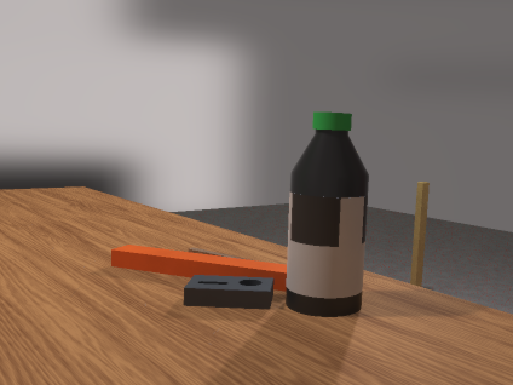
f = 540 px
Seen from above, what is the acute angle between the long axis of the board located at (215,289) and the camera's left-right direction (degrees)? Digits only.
6
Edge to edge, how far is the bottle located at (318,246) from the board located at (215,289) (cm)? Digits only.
1
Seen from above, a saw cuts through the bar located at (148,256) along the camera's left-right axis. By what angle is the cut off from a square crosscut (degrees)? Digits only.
66
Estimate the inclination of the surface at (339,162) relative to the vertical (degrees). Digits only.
31
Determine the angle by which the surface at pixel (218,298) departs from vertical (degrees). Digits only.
0
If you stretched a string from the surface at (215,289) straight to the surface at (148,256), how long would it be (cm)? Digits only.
12
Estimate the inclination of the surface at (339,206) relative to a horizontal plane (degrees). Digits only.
90
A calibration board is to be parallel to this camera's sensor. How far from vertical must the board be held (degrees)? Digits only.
7
